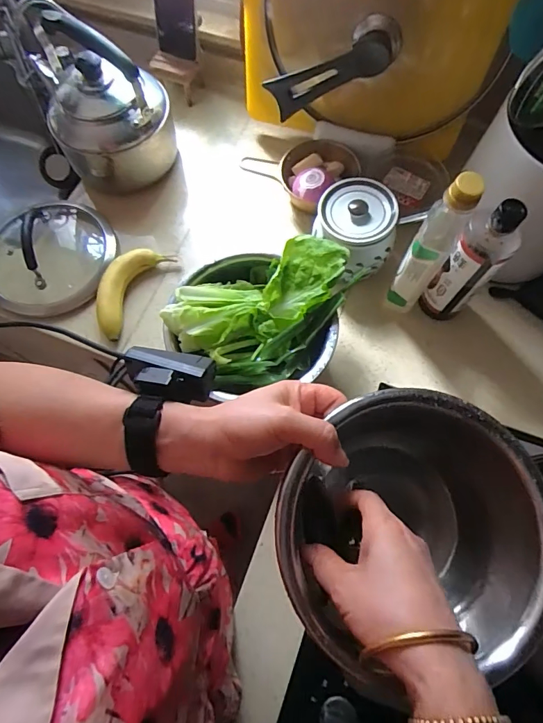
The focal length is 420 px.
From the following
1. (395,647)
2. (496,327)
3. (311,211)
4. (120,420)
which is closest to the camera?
(395,647)

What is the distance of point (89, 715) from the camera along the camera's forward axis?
0.188 meters

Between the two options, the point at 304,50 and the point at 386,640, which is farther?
the point at 304,50

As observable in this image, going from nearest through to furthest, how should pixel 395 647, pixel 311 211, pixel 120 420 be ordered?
pixel 395 647, pixel 120 420, pixel 311 211

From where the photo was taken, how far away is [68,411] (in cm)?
31.5

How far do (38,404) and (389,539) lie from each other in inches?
10.39

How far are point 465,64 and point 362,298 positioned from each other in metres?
0.366

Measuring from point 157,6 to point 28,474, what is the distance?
88.5 cm

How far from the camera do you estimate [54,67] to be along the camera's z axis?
0.651 metres

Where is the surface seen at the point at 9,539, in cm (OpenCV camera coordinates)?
(-13.6, 9.3, 22.0)

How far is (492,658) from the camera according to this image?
0.270 metres

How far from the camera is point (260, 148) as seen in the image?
2.521ft

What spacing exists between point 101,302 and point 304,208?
1.144ft

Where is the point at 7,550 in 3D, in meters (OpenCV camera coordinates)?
(-0.135, 0.097, 0.216)

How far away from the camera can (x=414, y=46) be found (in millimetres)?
617

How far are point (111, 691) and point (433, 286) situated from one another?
550 millimetres

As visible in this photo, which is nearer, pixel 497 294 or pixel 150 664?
pixel 150 664

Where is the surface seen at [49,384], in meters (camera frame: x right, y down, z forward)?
(-0.170, 0.017, 0.323)

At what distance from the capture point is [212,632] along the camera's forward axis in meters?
0.399

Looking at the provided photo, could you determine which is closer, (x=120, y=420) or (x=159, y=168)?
(x=120, y=420)

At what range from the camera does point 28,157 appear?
1118 mm

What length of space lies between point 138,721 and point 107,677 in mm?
27

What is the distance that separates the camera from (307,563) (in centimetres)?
29.8
